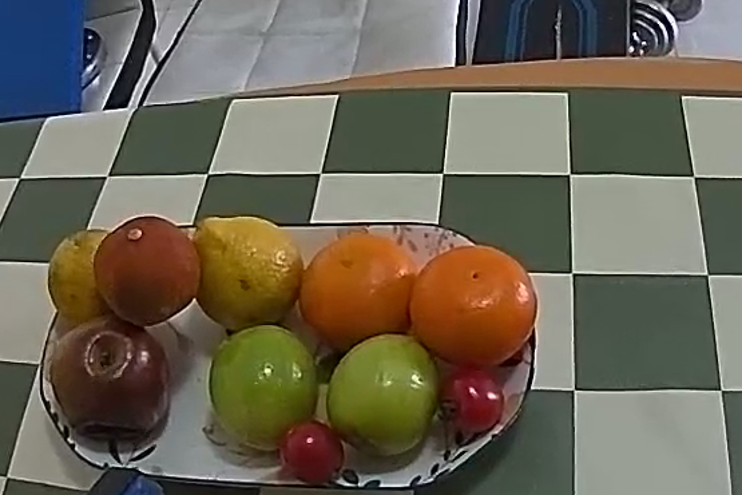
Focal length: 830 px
Input: Someone behind the camera has a finger on the large orange @ 471,309. Should I tell them to slide it right or left to reach the dark red apple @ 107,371?
1. left
2. right
Output: 1
Input: Name the side of the large orange @ 471,309 where the dark red apple is, left or right.
1. right
2. left
Output: 2
